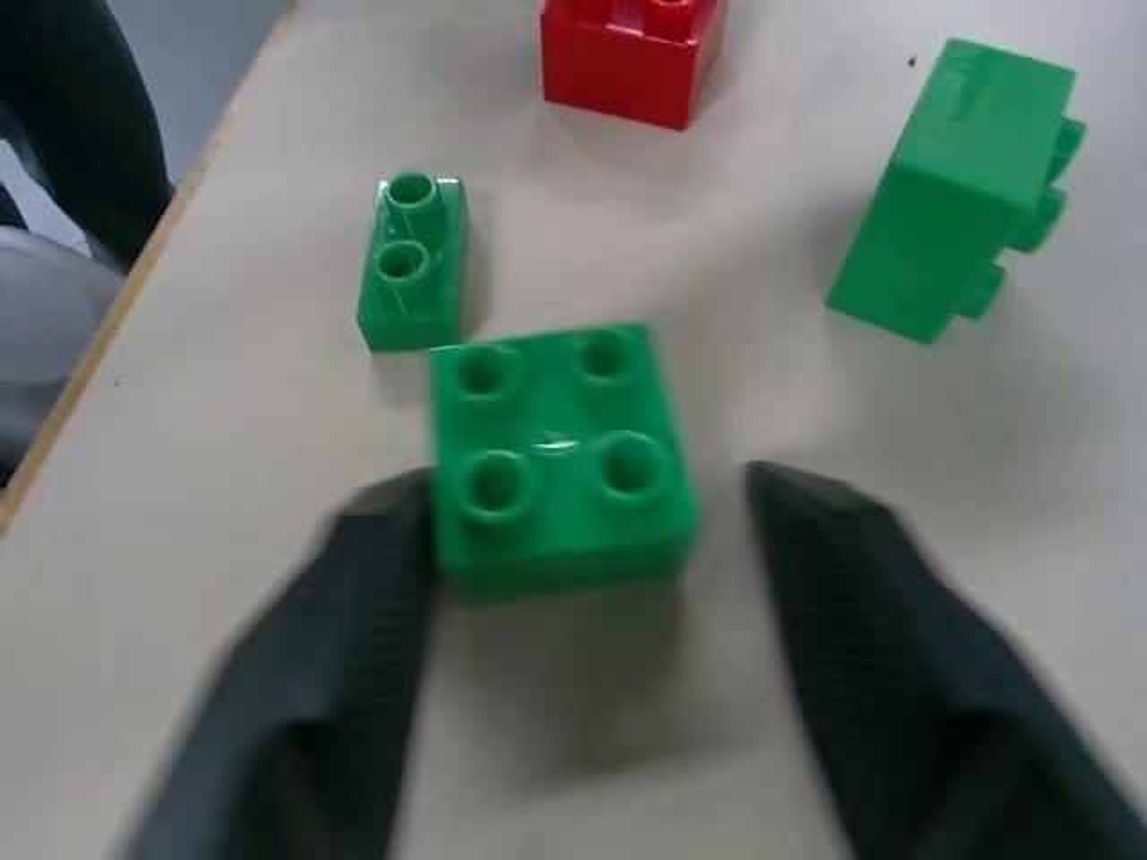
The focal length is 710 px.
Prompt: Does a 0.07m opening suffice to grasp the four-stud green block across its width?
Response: Yes

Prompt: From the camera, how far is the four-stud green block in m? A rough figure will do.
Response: 0.09

